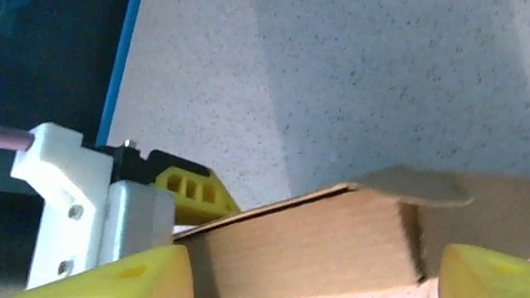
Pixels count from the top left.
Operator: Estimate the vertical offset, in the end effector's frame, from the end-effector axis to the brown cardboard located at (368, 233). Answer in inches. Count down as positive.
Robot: +2.4
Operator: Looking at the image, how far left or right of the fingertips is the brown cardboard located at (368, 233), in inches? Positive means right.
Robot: +0.9
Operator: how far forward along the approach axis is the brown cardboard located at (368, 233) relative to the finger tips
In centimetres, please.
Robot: 7.7
